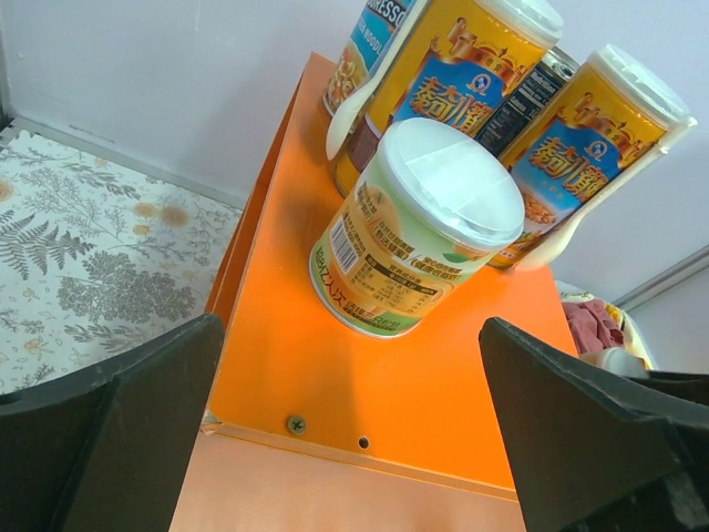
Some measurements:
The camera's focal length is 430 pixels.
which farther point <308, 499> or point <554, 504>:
point <308, 499>
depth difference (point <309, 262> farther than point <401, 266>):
4.6 centimetres
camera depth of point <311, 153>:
29.7 centimetres
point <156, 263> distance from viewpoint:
58.6 centimetres
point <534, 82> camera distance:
30.1 centimetres
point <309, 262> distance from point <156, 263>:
43.1 centimetres
